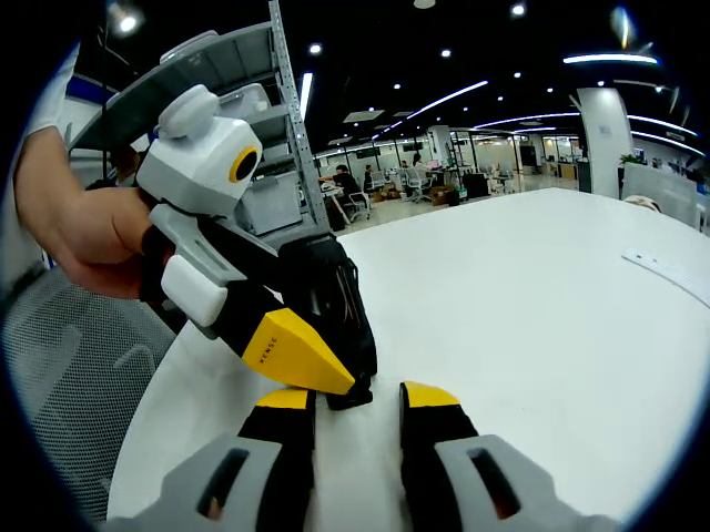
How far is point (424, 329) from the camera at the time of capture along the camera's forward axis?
0.561 ft

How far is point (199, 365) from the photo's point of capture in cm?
18.1

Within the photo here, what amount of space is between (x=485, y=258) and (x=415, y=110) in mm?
5951

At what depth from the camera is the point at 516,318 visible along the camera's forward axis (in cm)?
14.9

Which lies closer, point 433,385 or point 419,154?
point 433,385

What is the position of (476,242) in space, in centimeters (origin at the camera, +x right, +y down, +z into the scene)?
(17.0, -4.5, 30.7)

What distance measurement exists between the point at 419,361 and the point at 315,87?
4413mm

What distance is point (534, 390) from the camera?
0.09 meters

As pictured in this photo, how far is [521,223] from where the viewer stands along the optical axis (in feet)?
1.12

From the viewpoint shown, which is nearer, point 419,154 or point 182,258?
point 182,258

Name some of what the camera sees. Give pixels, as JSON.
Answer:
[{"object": "metal shelf rack", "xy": [250, 121]}]

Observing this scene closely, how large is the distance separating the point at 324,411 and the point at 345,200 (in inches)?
177.98

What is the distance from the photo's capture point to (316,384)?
91 millimetres

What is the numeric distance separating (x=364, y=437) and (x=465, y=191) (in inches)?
179.92

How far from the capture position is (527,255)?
23.3cm

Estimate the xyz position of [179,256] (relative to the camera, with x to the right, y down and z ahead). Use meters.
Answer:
(-0.075, -0.007, 0.077)

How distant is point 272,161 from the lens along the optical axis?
1.88m
